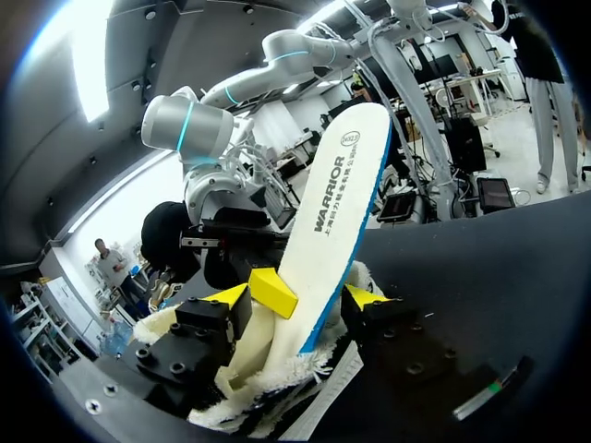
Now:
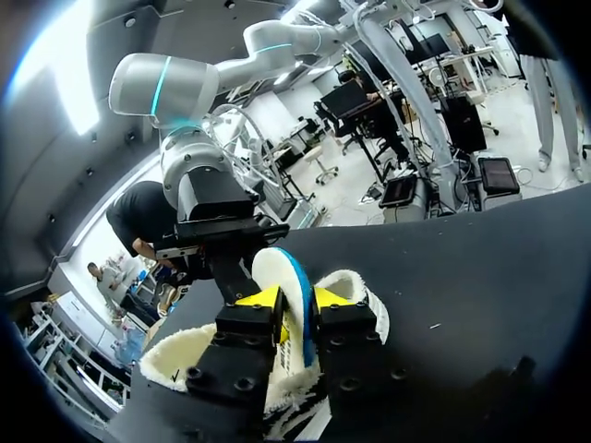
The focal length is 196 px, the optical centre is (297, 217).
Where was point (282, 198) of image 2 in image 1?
[281, 207]
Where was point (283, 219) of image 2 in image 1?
[281, 227]
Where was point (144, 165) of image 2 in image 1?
[148, 160]
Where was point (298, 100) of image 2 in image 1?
[305, 111]
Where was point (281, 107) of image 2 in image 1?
[287, 117]
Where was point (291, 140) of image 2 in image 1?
[294, 151]
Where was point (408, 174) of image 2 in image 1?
[407, 191]
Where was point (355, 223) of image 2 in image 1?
hidden
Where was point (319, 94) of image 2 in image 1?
[326, 107]
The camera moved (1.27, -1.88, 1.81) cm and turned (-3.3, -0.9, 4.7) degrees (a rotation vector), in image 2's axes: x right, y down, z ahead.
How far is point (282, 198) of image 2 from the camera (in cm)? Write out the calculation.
Same point in image 1: (281, 207)
Lens distortion: small
Without the rotation = (281, 207) rotated by (3.3, 0.9, -4.7) degrees = (283, 197)
Disparity in x = 283 − 282 = 1 px, too small to triangulate
Depth ≈ 202.8 cm
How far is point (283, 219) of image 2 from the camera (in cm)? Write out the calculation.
Same point in image 1: (281, 227)
Lens distortion: small
Without the rotation = (281, 227) rotated by (3.3, 0.9, -4.7) degrees = (285, 217)
Disparity in x = 285 − 283 = 2 px, too small to triangulate
Depth ≈ 174.6 cm
